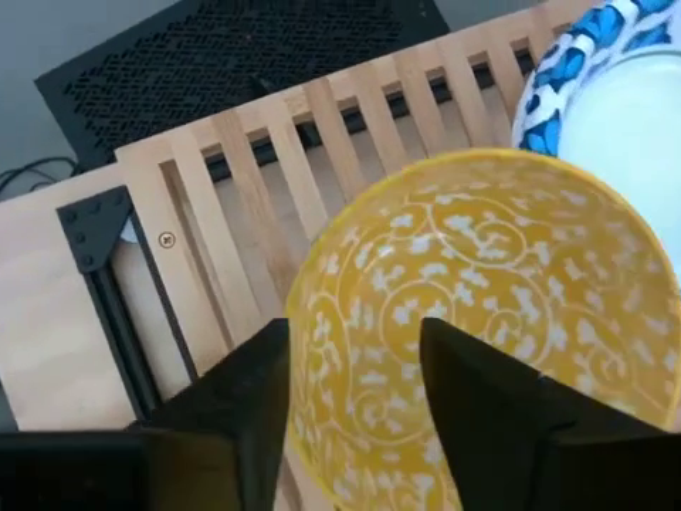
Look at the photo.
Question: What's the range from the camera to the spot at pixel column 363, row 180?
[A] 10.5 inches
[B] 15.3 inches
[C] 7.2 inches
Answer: A

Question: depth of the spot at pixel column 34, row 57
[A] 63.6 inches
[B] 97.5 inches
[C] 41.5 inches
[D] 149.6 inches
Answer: C

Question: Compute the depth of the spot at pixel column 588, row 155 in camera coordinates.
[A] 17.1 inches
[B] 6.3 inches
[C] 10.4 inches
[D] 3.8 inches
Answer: C

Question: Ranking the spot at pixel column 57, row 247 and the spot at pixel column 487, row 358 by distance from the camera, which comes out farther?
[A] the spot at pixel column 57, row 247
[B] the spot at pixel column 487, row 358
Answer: A

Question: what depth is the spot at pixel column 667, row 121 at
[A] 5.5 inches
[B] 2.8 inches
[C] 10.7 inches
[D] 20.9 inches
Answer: C

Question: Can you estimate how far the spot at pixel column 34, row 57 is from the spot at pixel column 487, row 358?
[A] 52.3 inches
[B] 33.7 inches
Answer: A

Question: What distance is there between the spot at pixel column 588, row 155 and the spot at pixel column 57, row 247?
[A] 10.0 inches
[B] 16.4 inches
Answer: B

